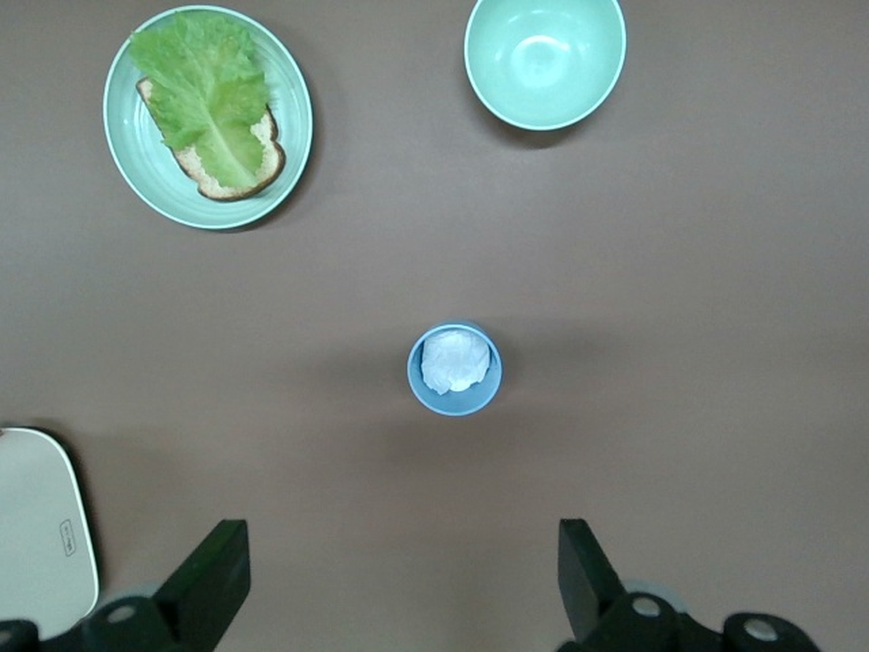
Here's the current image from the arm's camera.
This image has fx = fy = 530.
The side offset from the fingertips to the greyer blue cup @ (x=454, y=404) works out to 2.4 cm to the right.
The along-axis distance from the fingertips to the greyer blue cup @ (x=454, y=404) works out to 32.4 cm.
